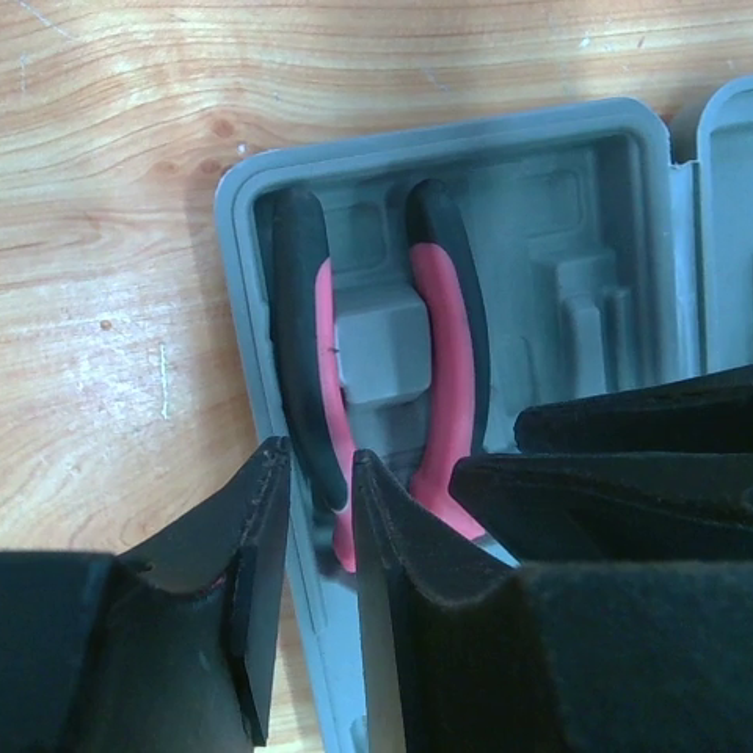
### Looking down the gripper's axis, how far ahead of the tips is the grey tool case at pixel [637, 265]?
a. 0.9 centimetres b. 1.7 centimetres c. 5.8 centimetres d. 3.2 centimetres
c. 5.8 centimetres

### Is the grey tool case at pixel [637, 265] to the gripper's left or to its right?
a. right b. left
a. right

